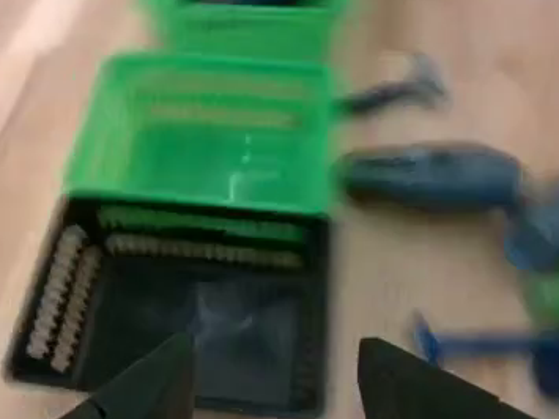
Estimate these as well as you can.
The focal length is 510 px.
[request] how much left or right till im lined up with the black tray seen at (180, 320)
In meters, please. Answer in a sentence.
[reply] The left/right displacement of the black tray seen at (180, 320) relative to the tool tip is 0.041 m to the left.
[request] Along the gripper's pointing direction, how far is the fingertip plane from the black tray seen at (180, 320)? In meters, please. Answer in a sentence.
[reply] The fingertips would draw level with the black tray seen at (180, 320) after a forward move of 0.178 m.
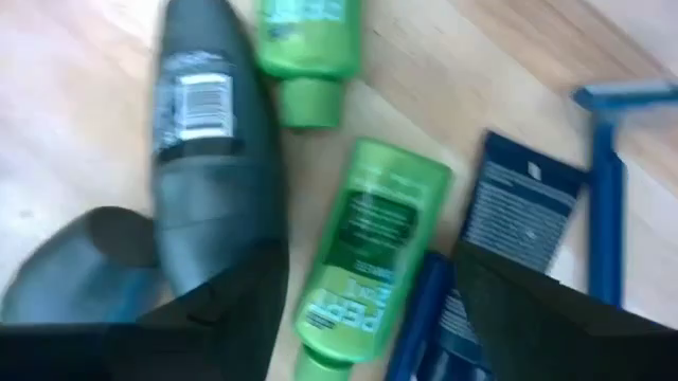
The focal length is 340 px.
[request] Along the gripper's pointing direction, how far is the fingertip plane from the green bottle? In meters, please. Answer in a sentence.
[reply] The fingertips would draw level with the green bottle after a forward move of 0.009 m.
